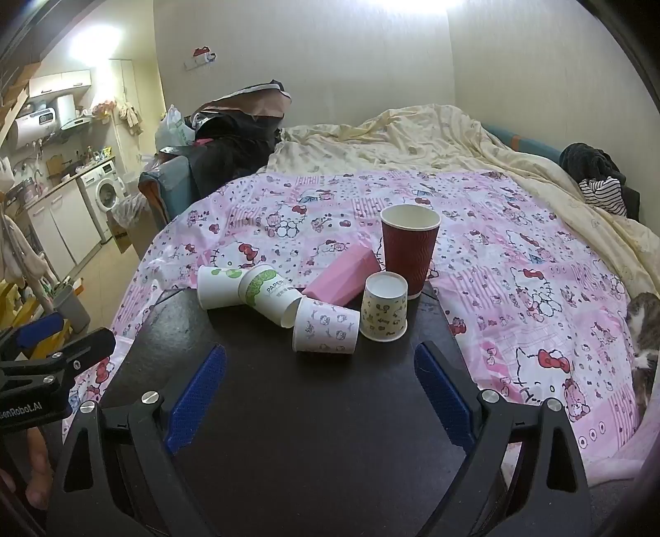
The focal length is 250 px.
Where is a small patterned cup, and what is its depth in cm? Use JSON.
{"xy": [384, 306], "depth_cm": 29.2}
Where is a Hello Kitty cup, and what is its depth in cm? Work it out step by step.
Pixel: (326, 326)
Endpoints: (294, 323), (358, 329)
Size in pixels = sqrt((358 - 294)^2 + (329 - 323)^2) = 64 px
True size ≈ 7.2 cm
Depth = focal length * true size / size in pixels = 250 * 7.2 / 64 = 28.1 cm
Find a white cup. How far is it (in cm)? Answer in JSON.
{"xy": [216, 286], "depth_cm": 35.0}
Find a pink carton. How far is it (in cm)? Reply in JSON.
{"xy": [340, 274], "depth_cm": 35.3}
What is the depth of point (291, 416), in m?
0.24
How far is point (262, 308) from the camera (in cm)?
33.2
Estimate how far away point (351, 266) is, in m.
0.36
